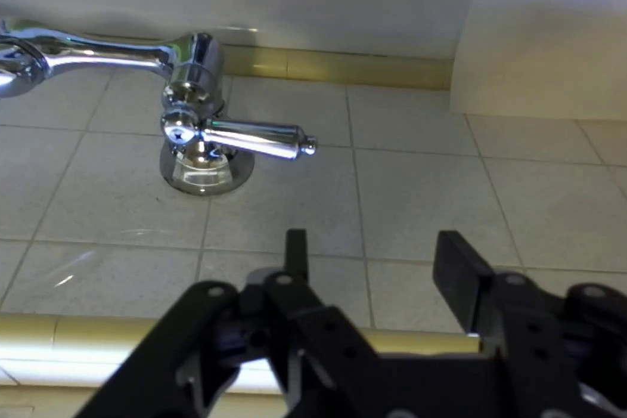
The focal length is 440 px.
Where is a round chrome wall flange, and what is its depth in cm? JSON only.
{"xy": [206, 169], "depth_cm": 31.8}
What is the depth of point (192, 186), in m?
0.32
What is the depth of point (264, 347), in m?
0.12
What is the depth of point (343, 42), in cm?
41.8
